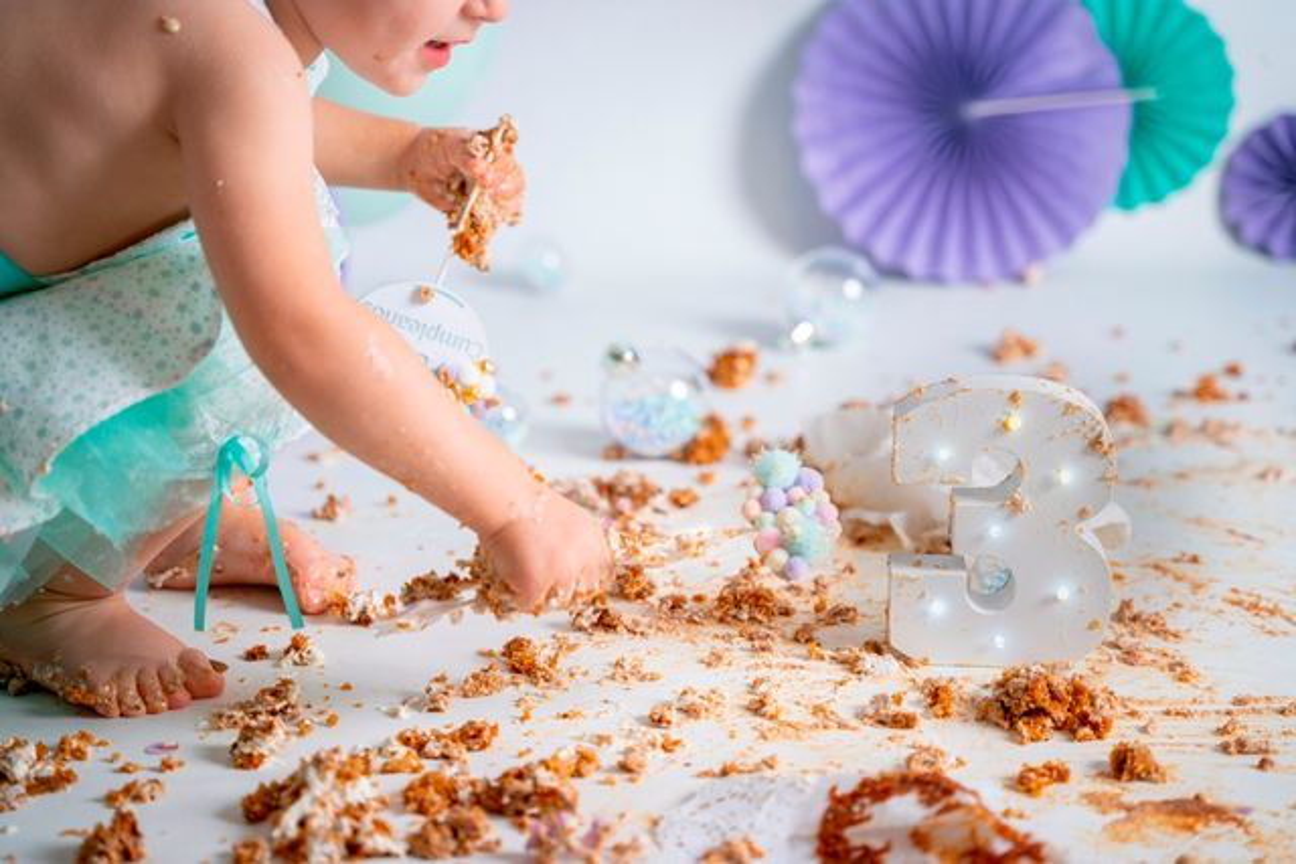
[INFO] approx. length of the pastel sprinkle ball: 0.08 metres
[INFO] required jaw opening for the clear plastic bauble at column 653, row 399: 0.08 metres
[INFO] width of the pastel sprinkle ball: 0.05 metres
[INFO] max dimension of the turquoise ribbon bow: 0.12 metres
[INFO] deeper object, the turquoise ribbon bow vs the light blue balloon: the light blue balloon
